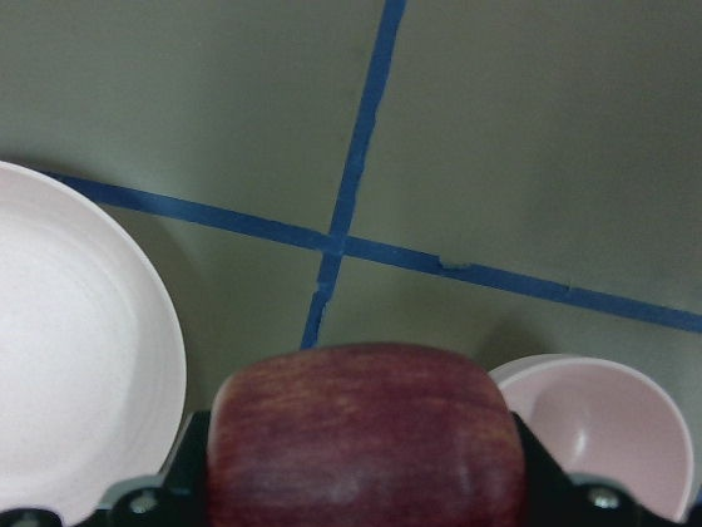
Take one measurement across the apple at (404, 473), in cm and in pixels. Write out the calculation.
Actual span: about 6.6 cm
Opposite edges: (207, 473), (523, 473)
Span in pixels = 523 - 207 = 316 px
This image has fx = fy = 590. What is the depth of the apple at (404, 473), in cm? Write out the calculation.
Depth = focal length * actual span / span in pixels = 590 * 6.6 / 316 = 12.3 cm
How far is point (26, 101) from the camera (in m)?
0.277
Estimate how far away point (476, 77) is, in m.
0.286
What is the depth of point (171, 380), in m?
0.283
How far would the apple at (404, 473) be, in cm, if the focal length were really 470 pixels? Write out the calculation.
Depth = focal length * actual span / span in pixels = 470 * 6.6 / 316 = 9.8 cm
